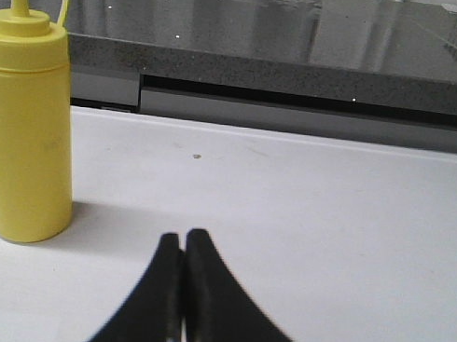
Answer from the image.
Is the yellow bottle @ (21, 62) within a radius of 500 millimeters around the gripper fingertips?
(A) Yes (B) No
(A)
